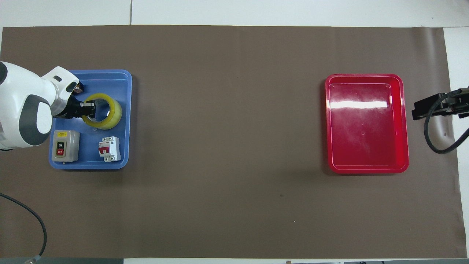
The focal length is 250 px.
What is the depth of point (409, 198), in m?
0.84
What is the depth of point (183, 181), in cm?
84.3
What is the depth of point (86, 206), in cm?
82.2
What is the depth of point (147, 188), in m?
0.84
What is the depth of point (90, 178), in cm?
84.2
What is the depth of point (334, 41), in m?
0.89
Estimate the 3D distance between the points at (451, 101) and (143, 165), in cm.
80.8
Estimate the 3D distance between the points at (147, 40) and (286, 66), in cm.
50.2
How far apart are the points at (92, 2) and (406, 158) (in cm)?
122.0
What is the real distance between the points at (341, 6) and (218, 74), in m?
0.52
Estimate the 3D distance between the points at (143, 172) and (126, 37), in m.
0.48
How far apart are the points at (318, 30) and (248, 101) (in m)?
0.36
